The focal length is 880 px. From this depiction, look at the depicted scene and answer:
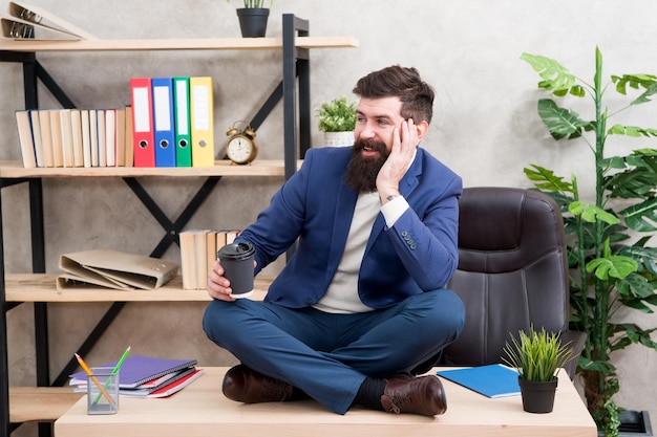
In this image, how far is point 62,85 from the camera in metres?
3.38

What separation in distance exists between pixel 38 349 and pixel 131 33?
4.23 feet

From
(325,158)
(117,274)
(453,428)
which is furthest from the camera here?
(117,274)

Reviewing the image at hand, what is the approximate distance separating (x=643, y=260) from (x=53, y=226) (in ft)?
7.26

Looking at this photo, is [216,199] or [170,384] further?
[216,199]

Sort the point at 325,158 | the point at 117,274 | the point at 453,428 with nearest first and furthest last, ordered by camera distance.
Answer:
the point at 453,428
the point at 325,158
the point at 117,274

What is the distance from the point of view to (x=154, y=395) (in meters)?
2.36

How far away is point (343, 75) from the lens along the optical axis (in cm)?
327

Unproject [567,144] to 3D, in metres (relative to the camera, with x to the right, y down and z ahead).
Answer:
(0.88, -0.27, 3.22)

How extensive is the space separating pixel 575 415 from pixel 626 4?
5.42 ft

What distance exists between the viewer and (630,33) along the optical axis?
3.14 meters

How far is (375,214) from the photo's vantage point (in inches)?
99.2

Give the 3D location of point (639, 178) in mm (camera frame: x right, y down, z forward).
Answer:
(1065, -136, 2998)

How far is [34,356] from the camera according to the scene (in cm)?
351

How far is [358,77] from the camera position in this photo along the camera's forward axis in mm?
3266

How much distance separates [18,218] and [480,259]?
182 centimetres

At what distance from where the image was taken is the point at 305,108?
3.26 m

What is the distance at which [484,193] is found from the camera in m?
2.87

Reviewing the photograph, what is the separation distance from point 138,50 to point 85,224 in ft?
2.33

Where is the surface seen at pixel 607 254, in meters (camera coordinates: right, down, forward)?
(0.94, 0.12, 2.96)

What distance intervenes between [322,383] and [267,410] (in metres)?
0.18

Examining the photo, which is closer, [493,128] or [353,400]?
[353,400]

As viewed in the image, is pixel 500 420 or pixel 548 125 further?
pixel 548 125
